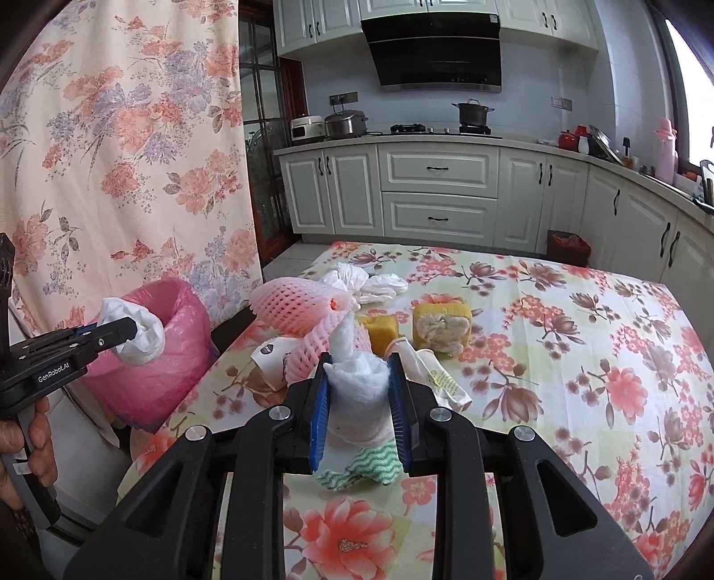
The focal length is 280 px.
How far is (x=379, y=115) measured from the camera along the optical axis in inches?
71.55

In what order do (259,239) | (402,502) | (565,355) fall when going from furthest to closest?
1. (259,239)
2. (565,355)
3. (402,502)

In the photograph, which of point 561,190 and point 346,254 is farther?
point 561,190

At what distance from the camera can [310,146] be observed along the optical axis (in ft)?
5.420

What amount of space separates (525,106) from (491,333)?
201.6cm

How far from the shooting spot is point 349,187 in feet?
5.686

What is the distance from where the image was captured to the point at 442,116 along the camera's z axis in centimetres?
164.5

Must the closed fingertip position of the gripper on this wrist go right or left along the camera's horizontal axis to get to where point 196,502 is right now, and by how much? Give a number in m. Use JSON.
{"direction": "left", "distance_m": 0.038}

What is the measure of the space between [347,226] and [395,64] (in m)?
1.279

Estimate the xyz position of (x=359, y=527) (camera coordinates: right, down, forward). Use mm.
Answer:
(1, 181, 158)

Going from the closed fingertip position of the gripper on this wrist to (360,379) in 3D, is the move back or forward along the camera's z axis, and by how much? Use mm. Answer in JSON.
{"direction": "back", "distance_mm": 26}

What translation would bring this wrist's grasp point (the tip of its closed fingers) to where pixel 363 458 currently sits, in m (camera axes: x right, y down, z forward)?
(0.003, 0.088, 0.055)

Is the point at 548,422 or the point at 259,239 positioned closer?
the point at 548,422

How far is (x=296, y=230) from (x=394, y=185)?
34.68 inches

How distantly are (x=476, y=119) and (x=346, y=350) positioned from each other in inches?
72.49

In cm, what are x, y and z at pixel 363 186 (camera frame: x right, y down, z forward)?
(3.1, -70.5, 169.7)

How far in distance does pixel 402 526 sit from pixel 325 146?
1.890 metres

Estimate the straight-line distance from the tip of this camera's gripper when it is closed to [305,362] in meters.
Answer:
0.105

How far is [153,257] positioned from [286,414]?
1.861ft

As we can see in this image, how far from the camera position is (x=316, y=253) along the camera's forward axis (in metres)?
1.986

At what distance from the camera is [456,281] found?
41.8 centimetres

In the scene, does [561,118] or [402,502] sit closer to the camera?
[402,502]

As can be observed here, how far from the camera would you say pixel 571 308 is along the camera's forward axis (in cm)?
32.4

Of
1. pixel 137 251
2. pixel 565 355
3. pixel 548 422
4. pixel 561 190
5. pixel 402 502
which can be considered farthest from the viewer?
pixel 561 190

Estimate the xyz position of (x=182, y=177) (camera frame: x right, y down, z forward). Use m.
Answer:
(-0.400, -0.267, 0.492)

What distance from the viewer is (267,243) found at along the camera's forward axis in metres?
2.064

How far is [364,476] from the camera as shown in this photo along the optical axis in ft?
0.581
